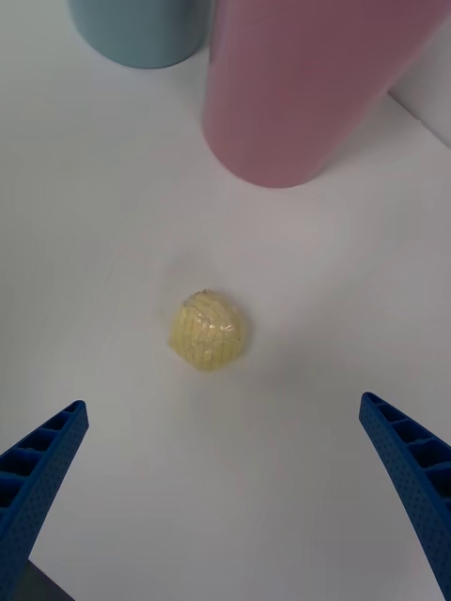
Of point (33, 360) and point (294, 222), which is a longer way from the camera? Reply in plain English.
That would be point (294, 222).
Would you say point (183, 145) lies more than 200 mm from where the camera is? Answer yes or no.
yes
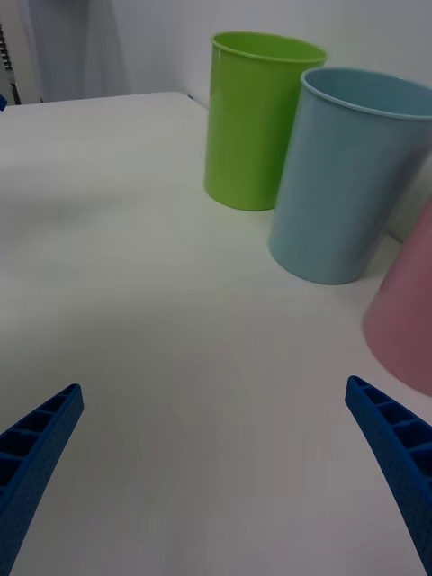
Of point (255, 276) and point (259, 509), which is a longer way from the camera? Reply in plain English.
That would be point (255, 276).
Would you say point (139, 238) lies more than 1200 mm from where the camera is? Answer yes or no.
no
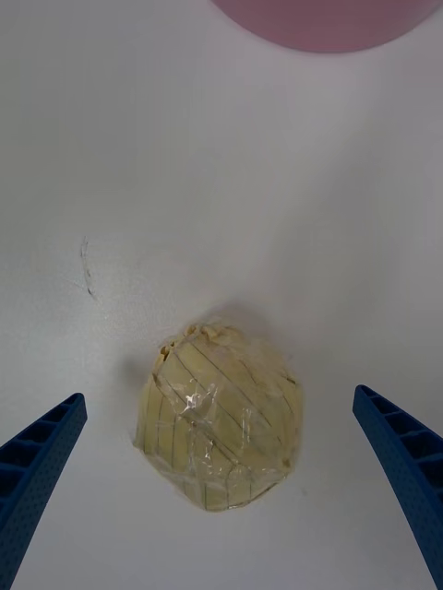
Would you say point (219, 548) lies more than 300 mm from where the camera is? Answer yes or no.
no
